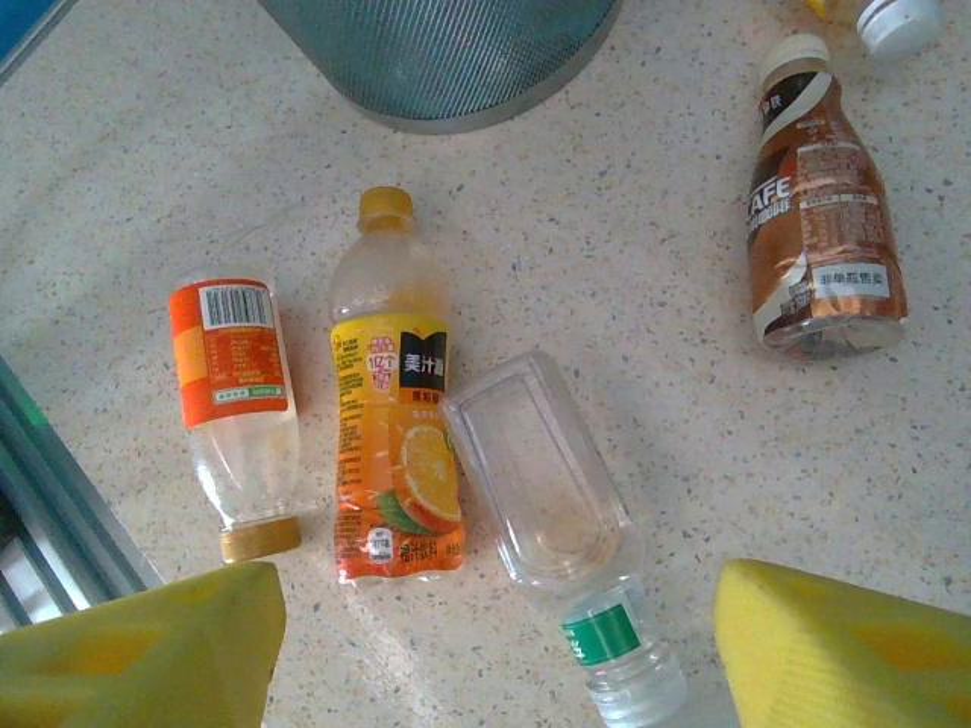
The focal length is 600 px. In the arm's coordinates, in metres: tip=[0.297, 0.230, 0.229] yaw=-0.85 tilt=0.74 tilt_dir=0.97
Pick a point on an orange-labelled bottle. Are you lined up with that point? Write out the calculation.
Orange-labelled bottle: pixel (228, 387)
Where the gripper would land if lowered straight down: (581, 549)
Gap right in the picture ≈ -0.177 m
Gap up in the picture ≈ 0.079 m
Picture right, in the arm's axes = (cos(yaw), sin(yaw)) = (cos(-0.85), sin(-0.85)) = (0.660, -0.751)
Picture up, in the arm's axes = (-sin(yaw), cos(yaw)) = (0.751, 0.660)
Move = gap right * picture right + gap up * picture up = -0.177 * (0.660, -0.751) + 0.079 * (0.751, 0.660) = (-0.057, 0.185) m
Goal = tip + move = (0.297, 0.230) + (-0.057, 0.185) = (0.240, 0.415) m
Length of the move = sqrt((-0.057)^2 + 0.185^2) = 0.194 m
Lined up (within 0.02 m)? 0.194 >= 0.02, so no
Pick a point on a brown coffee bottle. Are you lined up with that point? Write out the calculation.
Brown coffee bottle: pixel (820, 228)
Where the gripper would land if lowered straight down: (581, 549)
Gap right in the picture ≈ 0.105 m
Gap up in the picture ≈ 0.130 m
Picture right, in the arm's axes = (cos(yaw), sin(yaw)) = (cos(-0.85), sin(-0.85)) = (0.660, -0.751)
Picture up, in the arm's axes = (-sin(yaw), cos(yaw)) = (0.751, 0.660)
Move = gap right * picture right + gap up * picture up = 0.105 * (0.660, -0.751) + 0.130 * (0.751, 0.660) = (0.167, 0.007) m
Goal = tip + move = (0.297, 0.230) + (0.167, 0.007) = (0.464, 0.237) m
Length of the move = sqrt(0.167^2 + 0.007^2) = 0.167 m
Lined up (within 0.02 m)? 0.167 >= 0.02, so no
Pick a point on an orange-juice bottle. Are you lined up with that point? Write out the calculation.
Orange-juice bottle: pixel (395, 455)
Where the gripper would land if lowered straight down: (581, 549)
Gap right in the picture ≈ -0.083 m
Gap up in the picture ≈ 0.041 m
Picture right, in the arm's axes = (cos(yaw), sin(yaw)) = (cos(-0.85), sin(-0.85)) = (0.660, -0.751)
Picture up, in the arm's axes = (-sin(yaw), cos(yaw)) = (0.751, 0.660)
Move = gap right * picture right + gap up * picture up = -0.083 * (0.660, -0.751) + 0.041 * (0.751, 0.660) = (-0.024, 0.089) m
Goal = tip + move = (0.297, 0.230) + (-0.024, 0.089) = (0.273, 0.319) m
Length of the move = sqrt((-0.024)^2 + 0.089^2) = 0.092 m
Lined up (within 0.02 m)? 0.092 >= 0.02, so no
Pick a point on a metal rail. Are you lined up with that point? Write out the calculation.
Metal rail: pixel (46, 501)
Where the gripper would land if lowered straight down: (581, 549)
Gap right in the picture ≈ -0.360 m
Gap up in the picture ≈ 0.025 m
Picture right, in the arm's axes = (cos(yaw), sin(yaw)) = (cos(-0.85), sin(-0.85)) = (0.660, -0.751)
Picture up, in the arm's axes = (-sin(yaw), cos(yaw)) = (0.751, 0.660)
Move = gap right * picture right + gap up * picture up = -0.360 * (0.660, -0.751) + 0.025 * (0.751, 0.660) = (-0.219, 0.287) m
Goal = tip + move = (0.297, 0.230) + (-0.219, 0.287) = (0.078, 0.517) m
Length of the move = sqrt((-0.219)^2 + 0.287^2) = 0.361 m
Lined up (within 0.02 m)? 0.361 >= 0.02, so no
